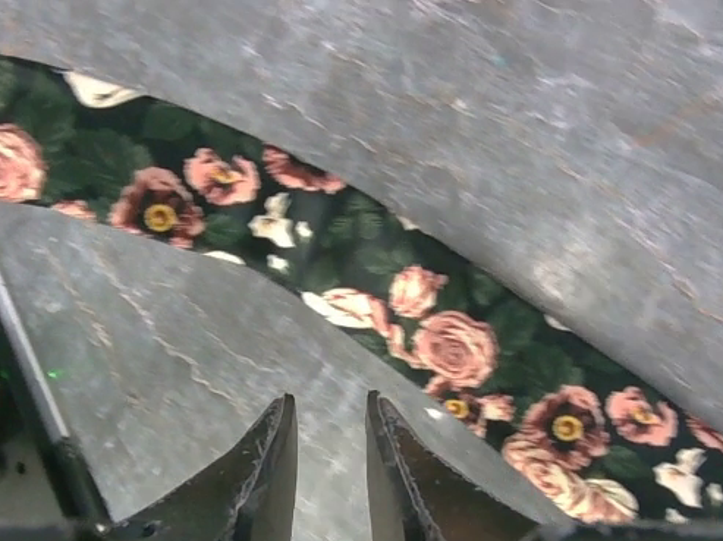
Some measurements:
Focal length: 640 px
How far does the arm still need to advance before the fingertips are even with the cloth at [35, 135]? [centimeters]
~4.9 centimeters
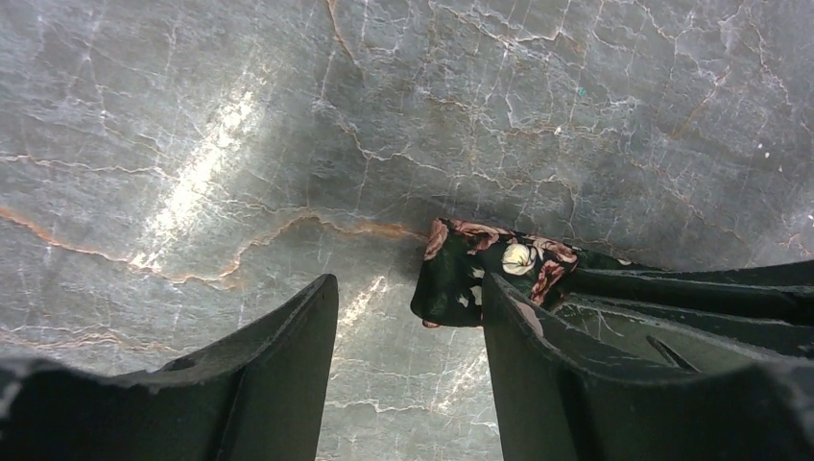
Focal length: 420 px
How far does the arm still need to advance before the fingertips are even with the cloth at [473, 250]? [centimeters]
~1.5 centimeters
